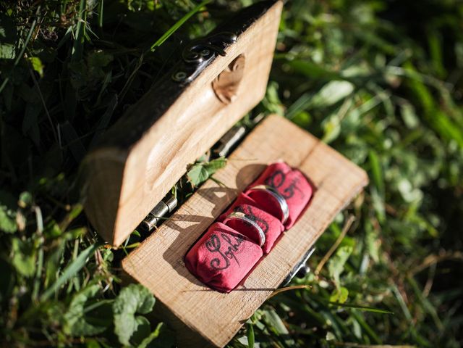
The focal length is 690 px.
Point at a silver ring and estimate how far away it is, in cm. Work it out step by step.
Pixel: (247, 221)
Opposite edges: (230, 214), (265, 236)
Apparent size = √((265 - 230)² + (236 - 214)²) = 41 px
Physical size ≈ 2.0 cm
Depth = focal length · physical size / apparent size = 690 · 2.0 / 41 = 33.7 cm
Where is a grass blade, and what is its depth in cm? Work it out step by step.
Pixel: (70, 270)
Opposite edges: (41, 300), (98, 243)
Apparent size = √((98 - 41)² + (300 - 243)²) = 81 px
Physical size ≈ 3.6 cm
Depth = focal length · physical size / apparent size = 690 · 3.6 / 81 = 30.7 cm
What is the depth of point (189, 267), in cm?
33.6
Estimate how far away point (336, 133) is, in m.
0.465
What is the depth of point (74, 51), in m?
0.346
